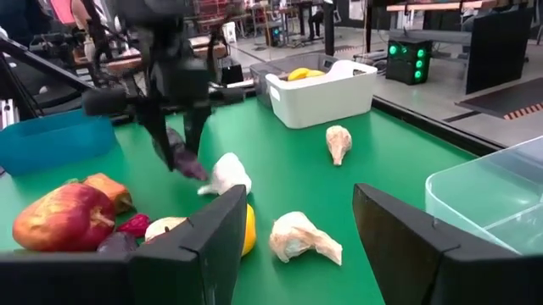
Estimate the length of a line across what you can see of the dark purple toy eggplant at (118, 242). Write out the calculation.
Actual size ≈ 3.0 cm
Edges: (102, 242), (136, 242)
Size in the image = 136 − 102 = 34 px
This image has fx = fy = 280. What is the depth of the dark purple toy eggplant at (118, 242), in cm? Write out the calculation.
Depth = focal length × actual size / size in the image = 280 × 3.0 / 34 = 24.7 cm
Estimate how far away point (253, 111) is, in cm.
64.8
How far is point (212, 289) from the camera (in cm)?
6.8
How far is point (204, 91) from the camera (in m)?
0.30
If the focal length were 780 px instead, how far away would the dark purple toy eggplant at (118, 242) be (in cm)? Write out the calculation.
Depth = focal length × actual size / size in the image = 780 × 3.0 / 34 = 68.8 cm
